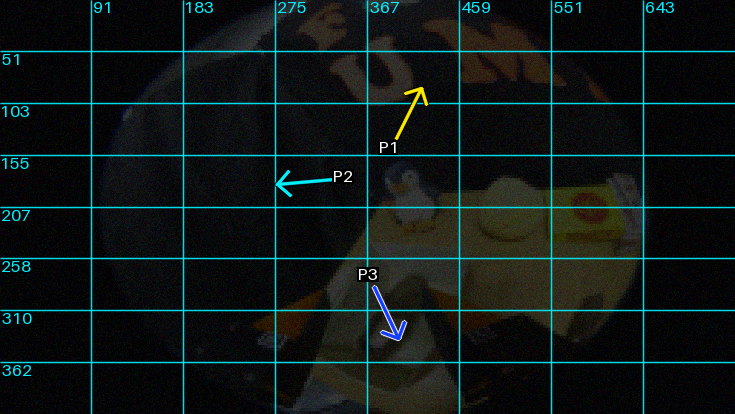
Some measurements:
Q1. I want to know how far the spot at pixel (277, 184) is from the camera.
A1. 71.4 centimetres

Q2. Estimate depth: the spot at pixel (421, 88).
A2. 45.5 centimetres

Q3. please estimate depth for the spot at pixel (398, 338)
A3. 30.1 centimetres

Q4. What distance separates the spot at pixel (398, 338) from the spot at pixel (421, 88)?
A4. 76.7 centimetres

